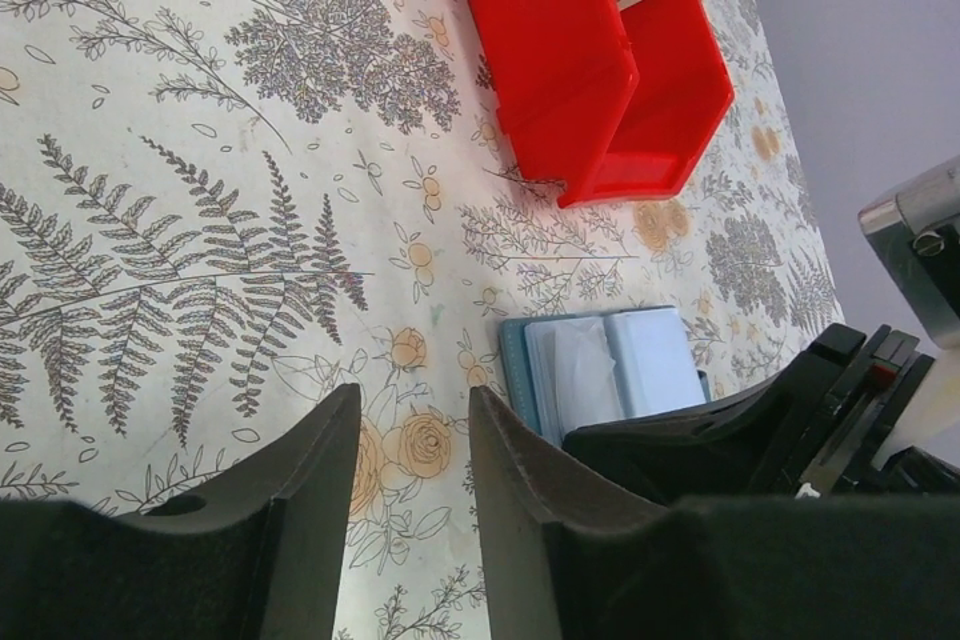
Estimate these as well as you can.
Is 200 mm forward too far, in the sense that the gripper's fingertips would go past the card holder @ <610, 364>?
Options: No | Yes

Yes

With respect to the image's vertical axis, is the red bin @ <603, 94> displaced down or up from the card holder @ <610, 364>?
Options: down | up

up

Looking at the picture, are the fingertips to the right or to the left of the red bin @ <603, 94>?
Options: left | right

left

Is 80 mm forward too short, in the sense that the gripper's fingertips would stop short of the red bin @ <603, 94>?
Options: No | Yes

Yes

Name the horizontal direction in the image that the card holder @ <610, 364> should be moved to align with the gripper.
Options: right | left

left

